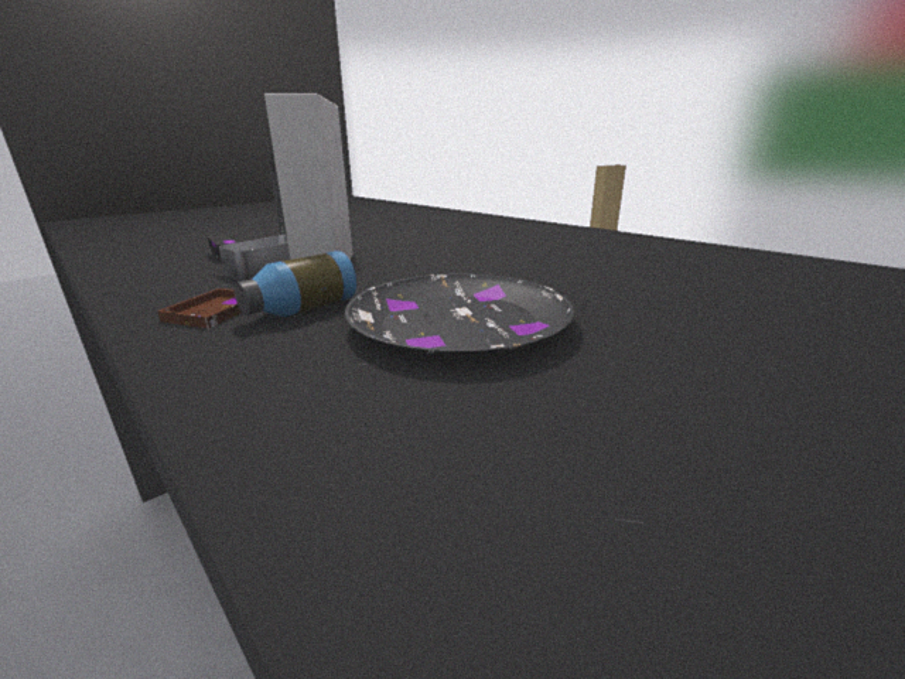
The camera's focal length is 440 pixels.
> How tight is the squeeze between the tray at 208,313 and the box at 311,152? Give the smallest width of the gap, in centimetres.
approx. 6.0 centimetres
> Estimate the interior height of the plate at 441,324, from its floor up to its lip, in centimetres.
approx. 1.5 centimetres
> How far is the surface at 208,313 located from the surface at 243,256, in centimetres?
approx. 12.6 centimetres
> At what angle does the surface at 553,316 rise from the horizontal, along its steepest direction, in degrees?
approx. 26 degrees
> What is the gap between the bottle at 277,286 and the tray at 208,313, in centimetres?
approx. 1.8 centimetres
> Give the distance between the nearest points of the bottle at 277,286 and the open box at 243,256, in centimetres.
approx. 12.1 centimetres
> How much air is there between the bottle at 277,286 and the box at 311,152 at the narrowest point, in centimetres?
approx. 3.5 centimetres
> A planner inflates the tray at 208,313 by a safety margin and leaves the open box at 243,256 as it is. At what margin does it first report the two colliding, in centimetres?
approx. 6.5 centimetres
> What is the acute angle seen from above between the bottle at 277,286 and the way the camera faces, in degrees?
approx. 44 degrees
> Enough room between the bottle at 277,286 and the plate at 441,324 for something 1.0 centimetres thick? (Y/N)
Y
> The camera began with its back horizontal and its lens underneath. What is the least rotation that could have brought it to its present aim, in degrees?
approx. 66 degrees
